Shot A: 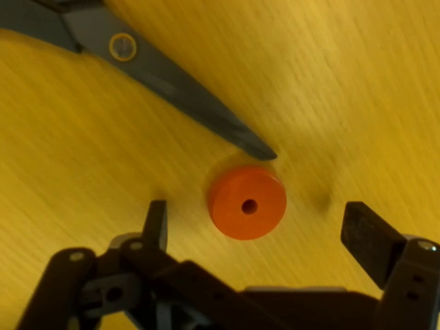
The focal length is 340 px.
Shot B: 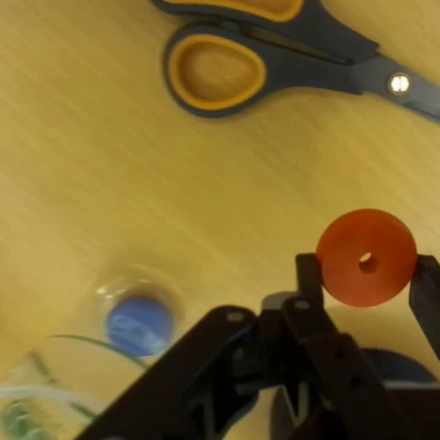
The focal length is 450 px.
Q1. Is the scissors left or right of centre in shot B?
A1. right

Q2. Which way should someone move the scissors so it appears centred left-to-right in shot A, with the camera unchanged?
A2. right

